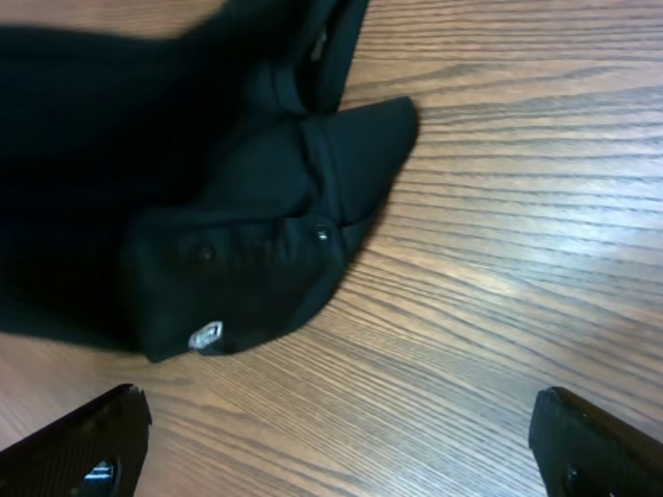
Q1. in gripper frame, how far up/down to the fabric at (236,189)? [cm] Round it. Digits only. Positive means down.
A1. 3

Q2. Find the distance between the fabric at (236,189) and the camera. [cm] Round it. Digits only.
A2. 34

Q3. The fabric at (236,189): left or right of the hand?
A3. left

